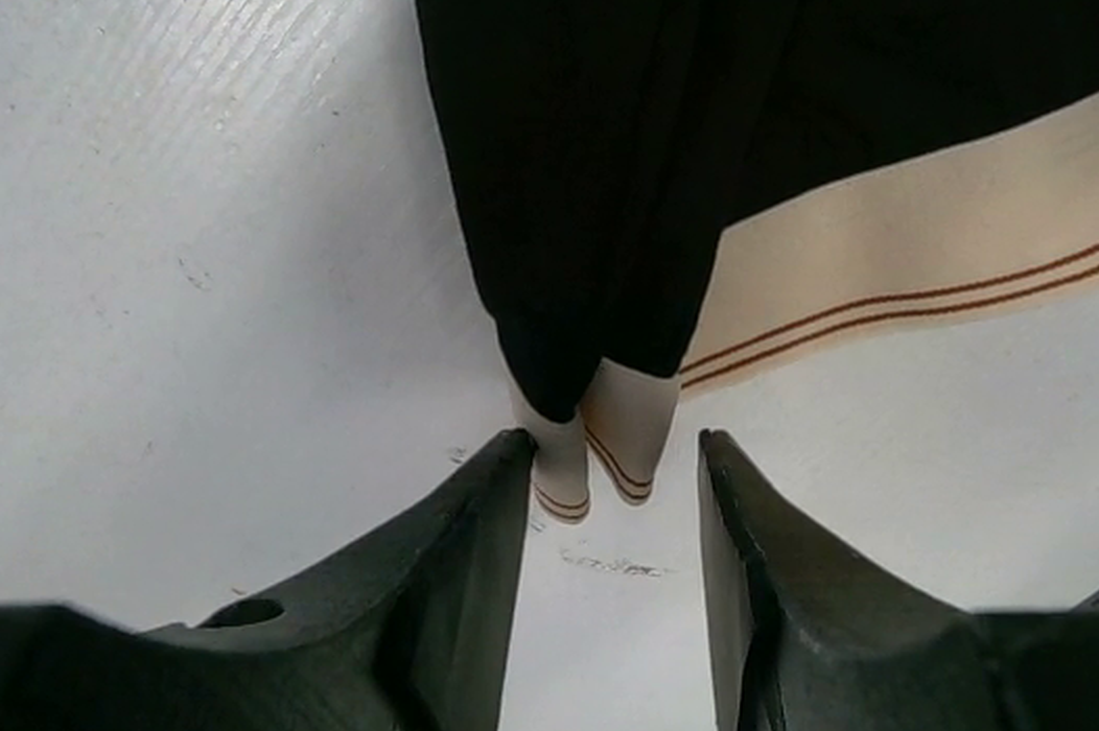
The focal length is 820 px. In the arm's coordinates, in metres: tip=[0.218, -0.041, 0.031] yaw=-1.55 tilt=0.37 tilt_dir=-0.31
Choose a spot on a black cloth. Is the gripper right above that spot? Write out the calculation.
Black cloth: at (700, 7)
Going straight down, the gripper lands at: (616, 439)
Offset right in the image ≈ 0.013 m
Offset up in the image ≈ 0.075 m
Image right, in the arm's axes = (cos(yaw), sin(yaw)) = (cos(-1.55), sin(-1.55)) = (0.021, -1.000)
Image up, in the arm's axes = (-sin(yaw), cos(yaw)) = (1.000, 0.021)
Move = offset right × image right + offset up × image up = 0.013 × (0.021, -1.000) + 0.075 × (1.000, 0.021) = (0.075, -0.011) m
Goal = tip + move = (0.218, -0.041) + (0.075, -0.011) = (0.293, -0.052) m
Distance to move = √(0.075² + (-0.011)²) = 0.076 m
Lined up (within 0.02 m)? 0.076 ≥ 0.02, so no
